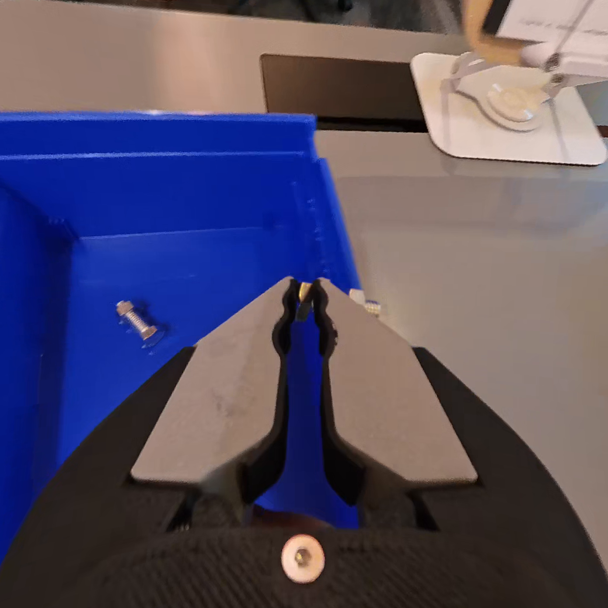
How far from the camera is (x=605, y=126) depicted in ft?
1.48

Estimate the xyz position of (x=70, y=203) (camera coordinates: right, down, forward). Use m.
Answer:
(-0.165, -0.070, 0.254)

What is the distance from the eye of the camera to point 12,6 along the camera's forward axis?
0.38 meters

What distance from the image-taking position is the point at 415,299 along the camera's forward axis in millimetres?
309

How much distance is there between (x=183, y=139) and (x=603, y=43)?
0.32 m

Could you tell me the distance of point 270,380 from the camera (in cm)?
8.4

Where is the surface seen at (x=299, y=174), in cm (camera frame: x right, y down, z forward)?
(-0.3, -9.5, 26.3)

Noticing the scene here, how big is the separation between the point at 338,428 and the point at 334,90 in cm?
42.2

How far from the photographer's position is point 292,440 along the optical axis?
0.25m

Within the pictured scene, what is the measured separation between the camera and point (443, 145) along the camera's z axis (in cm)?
38.7

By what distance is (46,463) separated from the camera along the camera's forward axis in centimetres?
22.0

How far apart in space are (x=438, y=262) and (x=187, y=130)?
0.23 m

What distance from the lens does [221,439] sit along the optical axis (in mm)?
70

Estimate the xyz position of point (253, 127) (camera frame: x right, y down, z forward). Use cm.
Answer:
(-3.1, -11.2, 22.8)

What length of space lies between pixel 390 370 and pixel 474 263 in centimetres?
28.9

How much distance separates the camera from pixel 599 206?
1.280ft

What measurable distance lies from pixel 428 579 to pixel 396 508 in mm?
12
